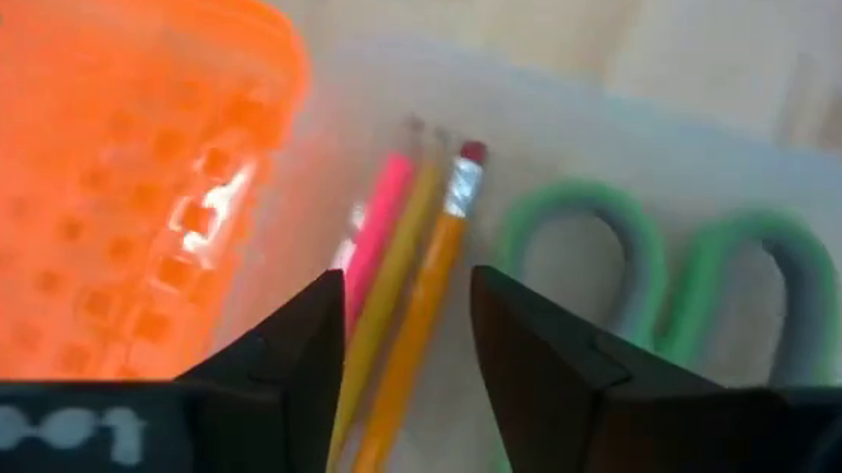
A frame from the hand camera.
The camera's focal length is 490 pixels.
1. Which sideways nudge to the green-handled scissors at x=648, y=265 is the risky one with the pink pen at x=377, y=238 nearby, right or left from the camera's view?
left
2. If a vertical crop line were drawn between the pink pen at x=377, y=238 and the green-handled scissors at x=648, y=265, which side, right or left, should you keep to retain the green-handled scissors at x=648, y=265?
right
